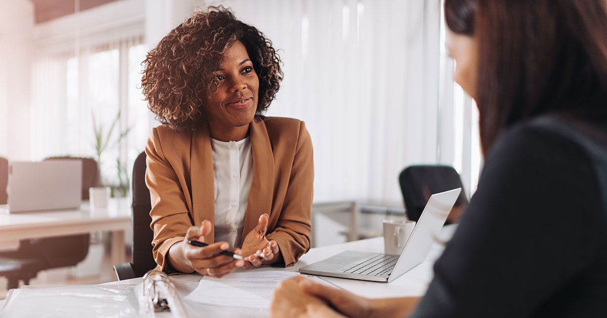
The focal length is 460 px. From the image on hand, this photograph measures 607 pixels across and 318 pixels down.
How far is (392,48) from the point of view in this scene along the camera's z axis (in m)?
3.21

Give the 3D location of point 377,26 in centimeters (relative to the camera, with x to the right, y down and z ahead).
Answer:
(53, -95, 328)

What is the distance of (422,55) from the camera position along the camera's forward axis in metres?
3.07

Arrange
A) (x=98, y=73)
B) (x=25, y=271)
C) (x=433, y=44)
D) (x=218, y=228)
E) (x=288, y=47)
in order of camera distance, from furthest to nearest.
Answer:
1. (x=98, y=73)
2. (x=288, y=47)
3. (x=433, y=44)
4. (x=25, y=271)
5. (x=218, y=228)

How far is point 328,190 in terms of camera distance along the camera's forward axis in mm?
3623

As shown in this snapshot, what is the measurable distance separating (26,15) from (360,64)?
14.0ft

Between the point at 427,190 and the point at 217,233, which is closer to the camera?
the point at 217,233

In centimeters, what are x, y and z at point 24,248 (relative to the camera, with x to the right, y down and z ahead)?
(-160, 51, 262)

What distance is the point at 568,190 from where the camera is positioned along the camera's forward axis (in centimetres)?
42

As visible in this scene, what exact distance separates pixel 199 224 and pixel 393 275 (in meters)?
0.56

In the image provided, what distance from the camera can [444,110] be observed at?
3.00 metres

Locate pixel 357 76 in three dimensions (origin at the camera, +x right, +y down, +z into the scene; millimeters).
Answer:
(402, -614, 3408)

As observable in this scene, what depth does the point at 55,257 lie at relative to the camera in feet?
8.75

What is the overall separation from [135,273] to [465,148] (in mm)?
2193

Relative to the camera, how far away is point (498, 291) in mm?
436

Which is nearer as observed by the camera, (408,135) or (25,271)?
(25,271)

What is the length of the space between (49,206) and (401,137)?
223 centimetres

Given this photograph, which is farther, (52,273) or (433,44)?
(52,273)

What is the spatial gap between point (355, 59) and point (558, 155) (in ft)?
10.1

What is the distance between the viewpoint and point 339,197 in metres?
3.44

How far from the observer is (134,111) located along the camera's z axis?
16.5 feet

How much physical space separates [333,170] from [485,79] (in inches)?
121

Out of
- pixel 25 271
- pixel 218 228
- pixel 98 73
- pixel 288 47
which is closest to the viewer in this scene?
pixel 218 228
